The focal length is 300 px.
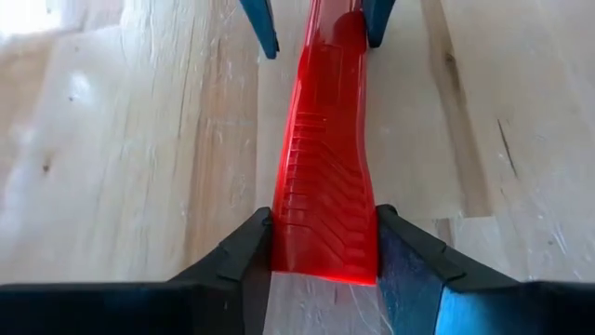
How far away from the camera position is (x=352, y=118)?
107 mm

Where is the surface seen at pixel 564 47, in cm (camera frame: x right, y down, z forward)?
(10.2, -4.7, 11.5)

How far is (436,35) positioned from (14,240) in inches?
8.07

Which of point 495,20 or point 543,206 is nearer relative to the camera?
point 543,206

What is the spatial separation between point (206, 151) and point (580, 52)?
0.151 metres

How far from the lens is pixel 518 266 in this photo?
9.4cm

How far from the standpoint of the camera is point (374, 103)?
0.400ft

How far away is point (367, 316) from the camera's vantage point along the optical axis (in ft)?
0.317

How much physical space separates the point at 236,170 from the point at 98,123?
0.262 feet

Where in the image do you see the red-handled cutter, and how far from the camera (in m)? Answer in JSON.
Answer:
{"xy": [324, 177], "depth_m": 0.099}

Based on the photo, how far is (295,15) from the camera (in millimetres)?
146

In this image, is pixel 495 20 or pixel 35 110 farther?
pixel 35 110

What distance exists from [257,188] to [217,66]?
6.6 centimetres

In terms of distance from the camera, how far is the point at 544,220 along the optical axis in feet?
0.318

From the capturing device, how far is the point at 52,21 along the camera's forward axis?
0.180 m

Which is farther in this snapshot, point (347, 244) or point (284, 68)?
point (284, 68)

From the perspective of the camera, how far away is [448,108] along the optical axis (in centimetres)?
11.6

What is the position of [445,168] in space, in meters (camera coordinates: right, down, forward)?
(0.053, 0.000, 0.108)
